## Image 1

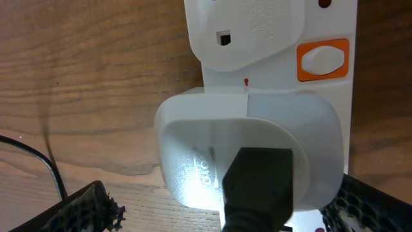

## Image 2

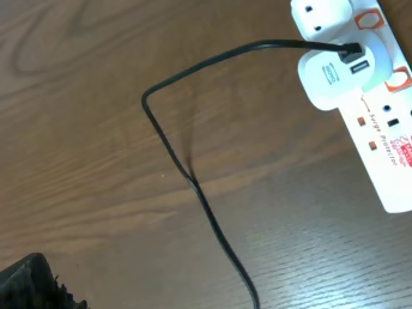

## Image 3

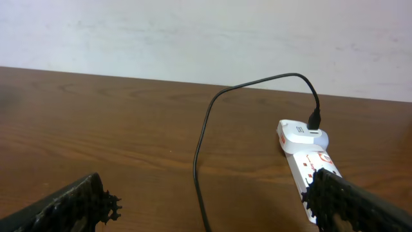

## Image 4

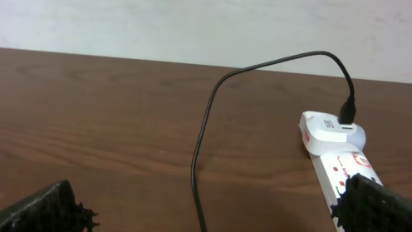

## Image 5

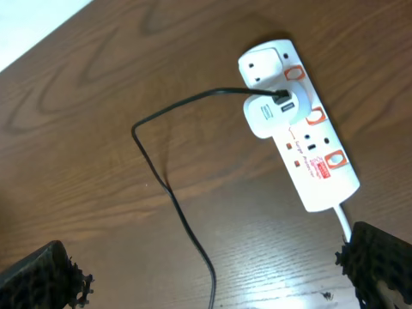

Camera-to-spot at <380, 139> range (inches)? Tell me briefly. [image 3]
It's about 17 inches away.

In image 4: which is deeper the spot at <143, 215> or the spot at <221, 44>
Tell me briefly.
That would be the spot at <221, 44>.

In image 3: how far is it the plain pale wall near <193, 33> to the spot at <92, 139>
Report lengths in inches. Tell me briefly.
Just about 14 inches.

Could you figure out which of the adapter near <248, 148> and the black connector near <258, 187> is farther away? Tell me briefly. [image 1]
Probably the adapter.

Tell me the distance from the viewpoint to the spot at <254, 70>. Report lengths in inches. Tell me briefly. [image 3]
Around 23 inches.

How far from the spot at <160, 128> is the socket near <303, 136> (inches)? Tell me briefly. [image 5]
Somewhere around 8 inches.

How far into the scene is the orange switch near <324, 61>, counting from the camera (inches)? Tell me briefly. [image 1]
3 inches.

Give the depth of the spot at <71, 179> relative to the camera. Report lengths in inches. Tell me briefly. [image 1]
It's roughly 8 inches from the lens.

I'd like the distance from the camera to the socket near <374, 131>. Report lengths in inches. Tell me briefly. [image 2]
Approximately 12 inches.

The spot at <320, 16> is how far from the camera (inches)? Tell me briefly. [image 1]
Around 3 inches.

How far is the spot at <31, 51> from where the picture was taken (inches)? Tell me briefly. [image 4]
That's 25 inches.

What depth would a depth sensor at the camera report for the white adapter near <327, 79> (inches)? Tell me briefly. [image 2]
The camera is 12 inches from the white adapter near <327, 79>.

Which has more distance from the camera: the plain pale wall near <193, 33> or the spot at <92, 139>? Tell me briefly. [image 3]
The plain pale wall near <193, 33>.

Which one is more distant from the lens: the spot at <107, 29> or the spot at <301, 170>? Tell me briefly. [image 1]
My answer is the spot at <107, 29>.

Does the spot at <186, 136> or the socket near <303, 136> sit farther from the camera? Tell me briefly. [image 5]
The spot at <186, 136> is the more distant one.

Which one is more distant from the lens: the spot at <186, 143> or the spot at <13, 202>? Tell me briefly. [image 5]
The spot at <13, 202> is deeper.

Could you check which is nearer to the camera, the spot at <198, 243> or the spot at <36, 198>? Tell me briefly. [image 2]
The closer one is the spot at <198, 243>.

